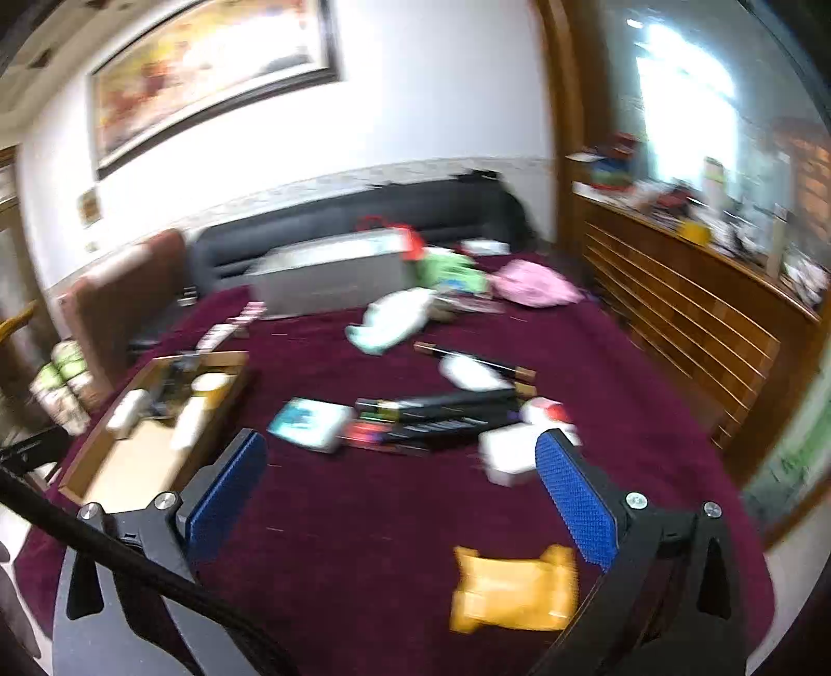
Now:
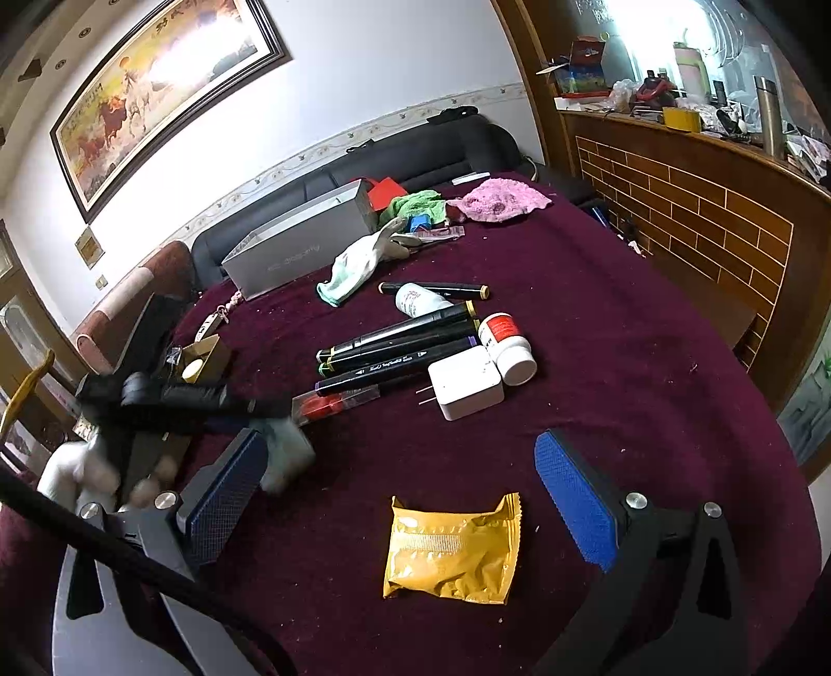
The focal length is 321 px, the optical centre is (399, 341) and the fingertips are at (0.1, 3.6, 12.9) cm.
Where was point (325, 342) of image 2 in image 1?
[367, 390]
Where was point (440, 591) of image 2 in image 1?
[511, 624]
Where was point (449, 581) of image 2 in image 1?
[517, 615]
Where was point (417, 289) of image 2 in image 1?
[467, 361]
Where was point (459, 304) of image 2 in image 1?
[515, 385]
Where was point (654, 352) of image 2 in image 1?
[661, 447]
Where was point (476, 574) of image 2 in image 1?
[538, 609]
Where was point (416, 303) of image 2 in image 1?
[467, 374]
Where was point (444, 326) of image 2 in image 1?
[497, 402]
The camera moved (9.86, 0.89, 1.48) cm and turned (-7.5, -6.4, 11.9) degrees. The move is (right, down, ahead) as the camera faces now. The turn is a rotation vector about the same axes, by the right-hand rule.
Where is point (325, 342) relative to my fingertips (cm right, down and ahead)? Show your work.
Match in image 1: (367, 390)
Lens distortion: small
Corrected for the turn = (367, 390) rotated by (7.5, 6.4, -11.9) degrees = (409, 350)
Disparity in x = 409 - 325 = 84 px
Pixels from centre = 409 - 399 = 10 px
Depth = (focal length * move right - pixels from centre * move ahead) / disparity = (321 * 9.86 - 10 * 1.48) / 84 = (3165.06 - 14.8) / 84 = 3150.26 / 84 = 37.5 cm
Right of the camera = (x - centre x) * depth / focal length = (325 - 399) * 37.5 / 321 = -8.6 cm
Down from the camera = (y - centre y) * depth / focal length = (342 - 341) * 37.5 / 321 = 0.1 cm
Offset = (right, down, depth) - fingertips = (-8.6, 0.1, 37.5) - (0.1, 3.6, 12.9) = (-8.7, -3.5, 24.6) cm
Between the fingers? no
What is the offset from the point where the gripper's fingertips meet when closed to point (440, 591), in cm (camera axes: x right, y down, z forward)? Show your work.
Match in image 1: (511, 624)
Lens distortion: too large to triangulate
Depth by eye ≈ 13.3 cm
Right of the camera ≈ 2.2 cm
Down from the camera ≈ 13.4 cm
Offset = (right, down, depth) - fingertips = (2.2, 13.4, 13.3) - (0.1, 3.6, 12.9) = (2.1, 9.8, 0.4) cm
Between the fingers? no
